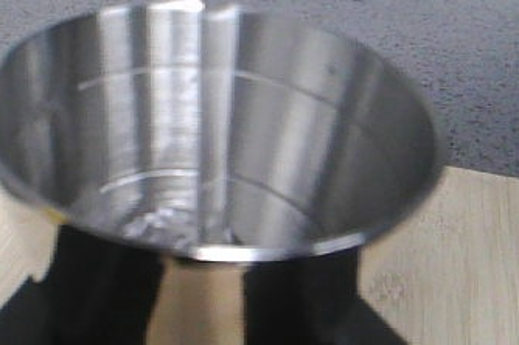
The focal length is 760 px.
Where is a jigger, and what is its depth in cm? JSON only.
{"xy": [187, 336], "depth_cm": 6.3}
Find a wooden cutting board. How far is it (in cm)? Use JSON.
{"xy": [504, 285], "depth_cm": 28.0}
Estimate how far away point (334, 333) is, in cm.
8.4
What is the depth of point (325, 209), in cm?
9.5
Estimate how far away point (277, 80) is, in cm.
9.5
